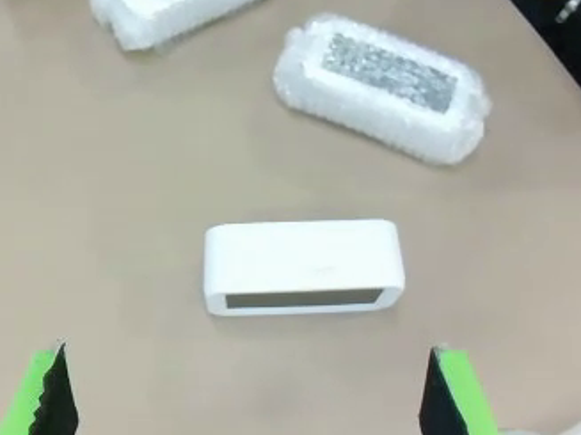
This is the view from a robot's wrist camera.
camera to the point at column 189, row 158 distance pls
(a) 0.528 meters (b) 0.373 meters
(a)
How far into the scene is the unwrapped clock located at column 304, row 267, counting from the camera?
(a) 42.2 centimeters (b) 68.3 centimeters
(a)
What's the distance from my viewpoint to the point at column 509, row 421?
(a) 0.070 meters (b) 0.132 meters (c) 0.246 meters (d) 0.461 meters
(d)
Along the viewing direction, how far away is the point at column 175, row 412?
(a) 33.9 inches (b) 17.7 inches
(b)
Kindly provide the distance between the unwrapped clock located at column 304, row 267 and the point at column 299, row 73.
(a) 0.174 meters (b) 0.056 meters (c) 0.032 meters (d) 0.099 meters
(a)
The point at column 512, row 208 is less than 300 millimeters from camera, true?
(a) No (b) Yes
(a)
